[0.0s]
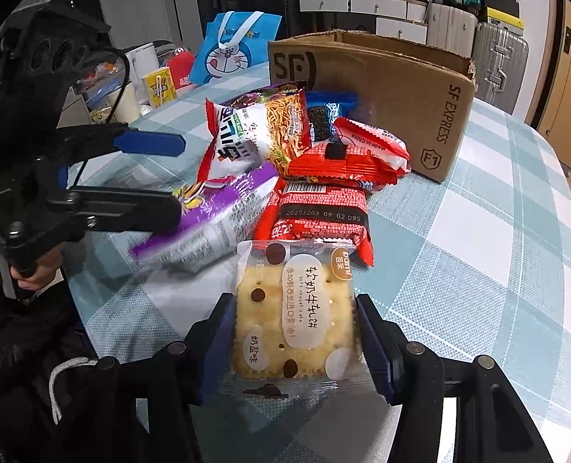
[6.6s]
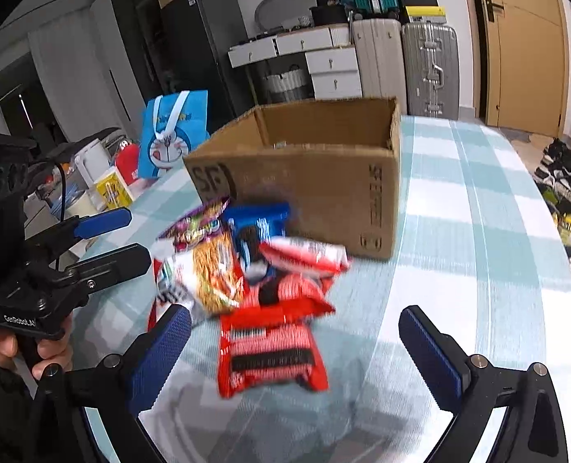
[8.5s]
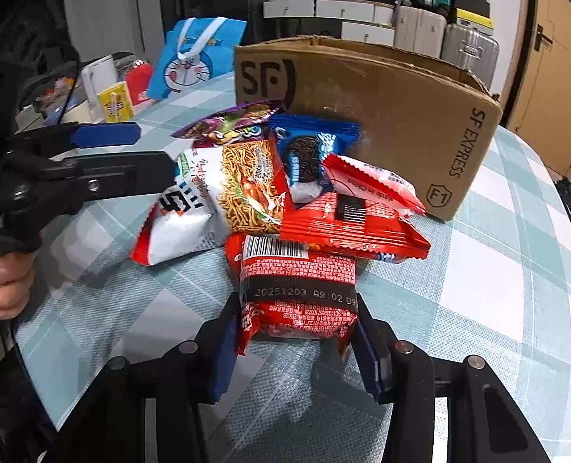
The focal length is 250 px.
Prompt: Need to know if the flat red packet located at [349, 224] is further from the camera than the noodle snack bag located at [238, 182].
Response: No

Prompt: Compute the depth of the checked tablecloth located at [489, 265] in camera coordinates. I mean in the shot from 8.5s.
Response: 163 mm

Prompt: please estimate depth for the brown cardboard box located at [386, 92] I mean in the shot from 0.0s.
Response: 197 mm

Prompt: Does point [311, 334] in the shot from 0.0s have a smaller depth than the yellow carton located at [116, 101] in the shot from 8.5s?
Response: Yes

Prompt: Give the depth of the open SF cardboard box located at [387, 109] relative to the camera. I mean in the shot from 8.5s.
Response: 157 mm

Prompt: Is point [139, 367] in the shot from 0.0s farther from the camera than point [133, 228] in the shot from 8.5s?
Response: No

